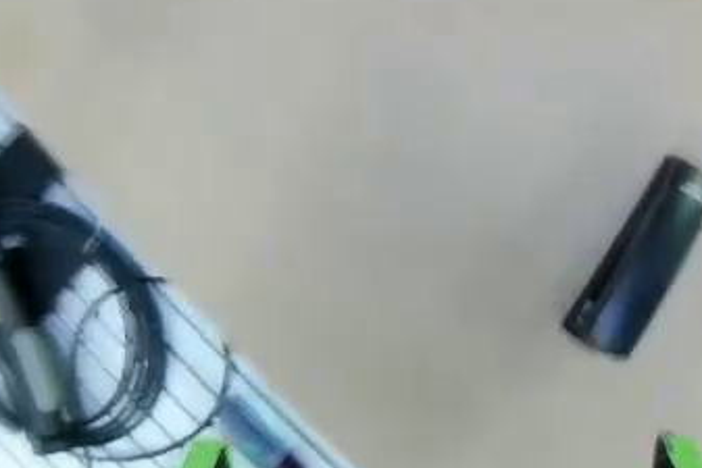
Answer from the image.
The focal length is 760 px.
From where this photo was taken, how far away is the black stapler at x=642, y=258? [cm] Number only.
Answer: 39.2
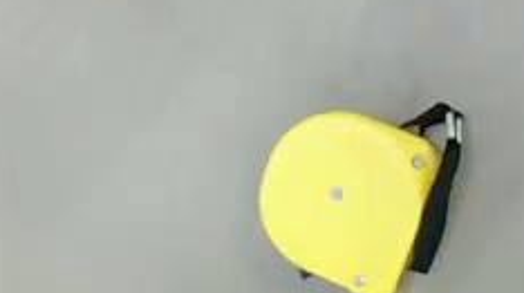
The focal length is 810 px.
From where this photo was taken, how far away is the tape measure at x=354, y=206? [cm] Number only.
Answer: 27.4
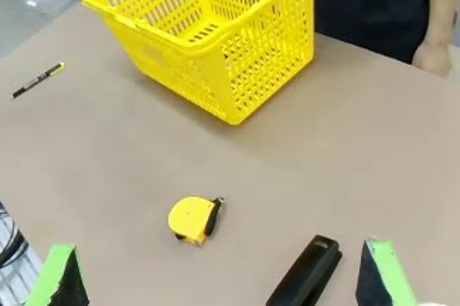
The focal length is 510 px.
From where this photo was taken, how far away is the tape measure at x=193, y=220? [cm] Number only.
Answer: 64.4
